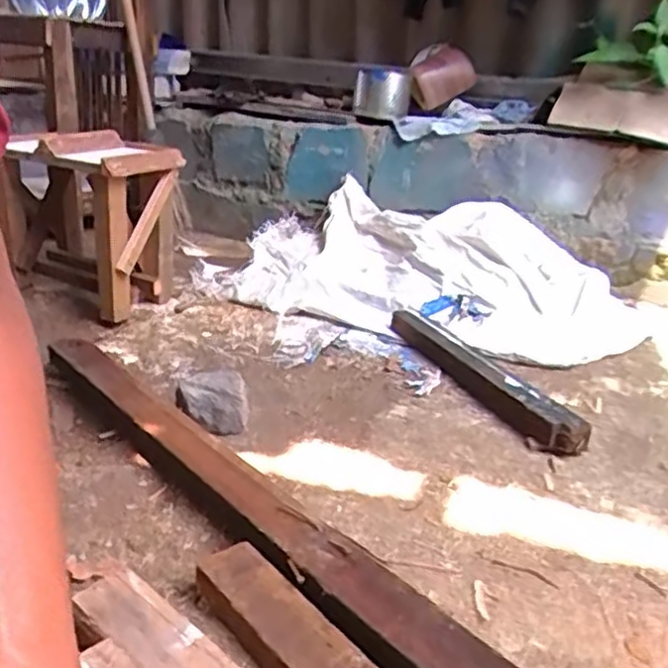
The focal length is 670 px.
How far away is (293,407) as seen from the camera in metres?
1.037

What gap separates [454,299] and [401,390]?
1.043 ft

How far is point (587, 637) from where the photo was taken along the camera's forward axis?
2.121 ft

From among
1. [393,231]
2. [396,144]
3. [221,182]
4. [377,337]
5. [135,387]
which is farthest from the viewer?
[221,182]

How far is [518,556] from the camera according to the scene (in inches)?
29.53

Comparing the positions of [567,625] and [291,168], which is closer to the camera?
[567,625]

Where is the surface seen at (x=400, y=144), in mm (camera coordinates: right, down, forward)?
(169, -479, 1700)

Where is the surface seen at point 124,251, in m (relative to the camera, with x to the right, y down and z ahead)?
(-0.394, -0.156, 1.267)

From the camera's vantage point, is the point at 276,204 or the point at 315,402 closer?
the point at 315,402

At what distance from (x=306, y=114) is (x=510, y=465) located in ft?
3.964

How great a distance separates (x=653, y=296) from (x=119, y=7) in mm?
1544

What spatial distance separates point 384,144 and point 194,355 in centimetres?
83.7

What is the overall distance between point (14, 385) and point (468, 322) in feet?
3.453

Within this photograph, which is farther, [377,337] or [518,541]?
[377,337]

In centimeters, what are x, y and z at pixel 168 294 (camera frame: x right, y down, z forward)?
(-34.9, -8.3, 142.4)

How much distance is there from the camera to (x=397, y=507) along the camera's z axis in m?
0.811

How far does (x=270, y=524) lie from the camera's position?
2.259 ft

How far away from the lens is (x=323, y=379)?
113.8 centimetres

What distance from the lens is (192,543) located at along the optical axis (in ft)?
2.456

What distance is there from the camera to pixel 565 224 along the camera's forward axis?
164.0 cm

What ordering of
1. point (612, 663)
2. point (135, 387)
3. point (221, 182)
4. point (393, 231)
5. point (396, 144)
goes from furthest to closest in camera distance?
point (221, 182), point (396, 144), point (393, 231), point (135, 387), point (612, 663)

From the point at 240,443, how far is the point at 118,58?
4.477 feet

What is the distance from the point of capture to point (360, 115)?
172.0 cm
